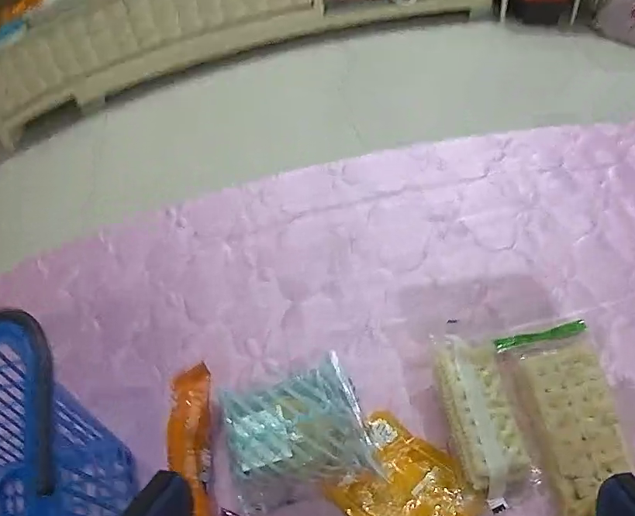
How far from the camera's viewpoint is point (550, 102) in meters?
1.111

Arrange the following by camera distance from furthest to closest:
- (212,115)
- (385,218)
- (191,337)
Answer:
1. (212,115)
2. (385,218)
3. (191,337)

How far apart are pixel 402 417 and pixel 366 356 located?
0.045 metres

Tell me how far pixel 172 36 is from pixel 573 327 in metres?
1.380

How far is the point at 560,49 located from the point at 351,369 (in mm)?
1452

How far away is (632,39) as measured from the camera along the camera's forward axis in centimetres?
127.3

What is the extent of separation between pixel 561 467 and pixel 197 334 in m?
0.242

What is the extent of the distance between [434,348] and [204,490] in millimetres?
161

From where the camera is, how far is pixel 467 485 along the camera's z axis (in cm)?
22.0

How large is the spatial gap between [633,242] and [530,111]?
91.8cm

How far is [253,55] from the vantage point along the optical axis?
1394mm

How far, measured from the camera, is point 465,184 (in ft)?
1.174

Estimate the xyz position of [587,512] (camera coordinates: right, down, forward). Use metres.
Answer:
(0.140, 0.131, 0.194)

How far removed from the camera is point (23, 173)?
1.278 meters

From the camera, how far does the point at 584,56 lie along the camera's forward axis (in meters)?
1.255

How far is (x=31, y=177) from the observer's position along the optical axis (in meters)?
1.250

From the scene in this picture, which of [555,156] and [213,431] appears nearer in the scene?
[213,431]

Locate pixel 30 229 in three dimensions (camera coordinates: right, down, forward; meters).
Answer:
(-0.772, -0.105, 1.110)

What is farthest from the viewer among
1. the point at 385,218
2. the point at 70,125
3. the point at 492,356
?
the point at 70,125

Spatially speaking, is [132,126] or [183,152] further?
[132,126]

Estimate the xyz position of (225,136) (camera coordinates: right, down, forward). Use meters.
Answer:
(-0.236, -0.308, 1.161)

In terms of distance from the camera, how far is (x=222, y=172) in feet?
3.542

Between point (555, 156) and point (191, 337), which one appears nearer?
point (191, 337)
